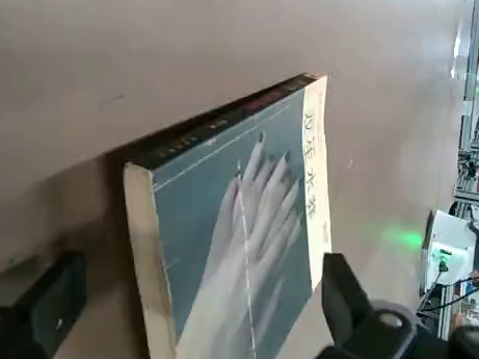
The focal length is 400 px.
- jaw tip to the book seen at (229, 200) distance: 1.6 in
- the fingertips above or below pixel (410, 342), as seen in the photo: above
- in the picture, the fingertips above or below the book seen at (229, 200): below
